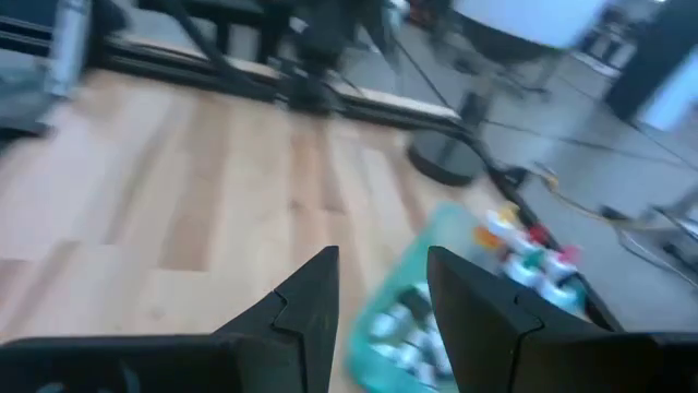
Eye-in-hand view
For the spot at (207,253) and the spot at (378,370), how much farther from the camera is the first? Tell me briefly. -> Just about 86 millimetres.
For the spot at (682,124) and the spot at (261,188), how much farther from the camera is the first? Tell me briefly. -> Just about 3870 millimetres.
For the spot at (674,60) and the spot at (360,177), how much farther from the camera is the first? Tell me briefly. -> Just about 3588 millimetres.
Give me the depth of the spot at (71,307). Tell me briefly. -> I'd say 295 millimetres.
